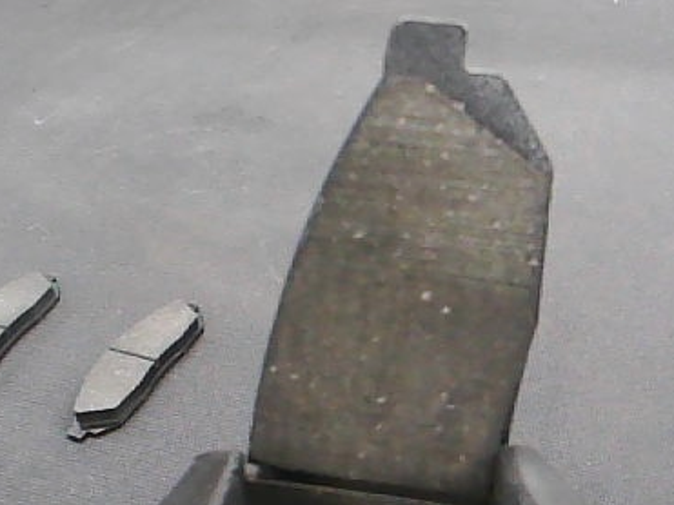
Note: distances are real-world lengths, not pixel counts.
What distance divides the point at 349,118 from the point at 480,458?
65.2 cm

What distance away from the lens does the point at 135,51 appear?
2.983ft

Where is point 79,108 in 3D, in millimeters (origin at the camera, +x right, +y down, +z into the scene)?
(-228, -128, 812)

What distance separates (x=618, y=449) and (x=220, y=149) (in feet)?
1.354

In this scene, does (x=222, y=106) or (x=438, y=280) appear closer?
(x=438, y=280)

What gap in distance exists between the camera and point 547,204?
123 millimetres

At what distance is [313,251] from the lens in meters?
0.124

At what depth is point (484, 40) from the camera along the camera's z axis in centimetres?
88.6

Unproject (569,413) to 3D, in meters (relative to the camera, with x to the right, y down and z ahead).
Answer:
(0.124, 0.086, 0.472)

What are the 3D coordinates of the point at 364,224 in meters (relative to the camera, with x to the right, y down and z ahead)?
(0.004, -0.004, 0.122)

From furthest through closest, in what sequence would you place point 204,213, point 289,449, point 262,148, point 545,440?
point 262,148, point 204,213, point 545,440, point 289,449

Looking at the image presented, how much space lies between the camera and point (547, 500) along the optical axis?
10.4 cm

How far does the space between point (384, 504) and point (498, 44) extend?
0.806 metres

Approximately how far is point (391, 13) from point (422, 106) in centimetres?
85.7

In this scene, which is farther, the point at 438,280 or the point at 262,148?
the point at 262,148

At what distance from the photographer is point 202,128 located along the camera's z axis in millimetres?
765

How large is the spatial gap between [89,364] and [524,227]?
450mm

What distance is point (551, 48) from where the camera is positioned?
2.822 ft

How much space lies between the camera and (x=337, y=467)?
0.389 ft

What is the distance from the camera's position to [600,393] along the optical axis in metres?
0.483

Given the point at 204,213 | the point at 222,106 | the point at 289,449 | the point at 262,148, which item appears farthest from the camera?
the point at 222,106

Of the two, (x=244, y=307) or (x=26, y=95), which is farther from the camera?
(x=26, y=95)

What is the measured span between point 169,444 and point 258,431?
37.1 centimetres
